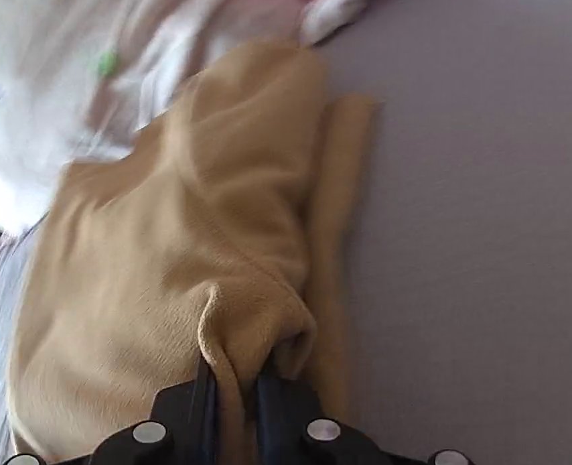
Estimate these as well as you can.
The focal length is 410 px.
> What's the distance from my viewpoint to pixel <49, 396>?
16.2 cm
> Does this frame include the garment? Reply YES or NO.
YES
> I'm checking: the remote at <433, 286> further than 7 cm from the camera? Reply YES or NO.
Not in this picture
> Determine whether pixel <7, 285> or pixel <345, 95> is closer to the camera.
Pixel <345, 95>
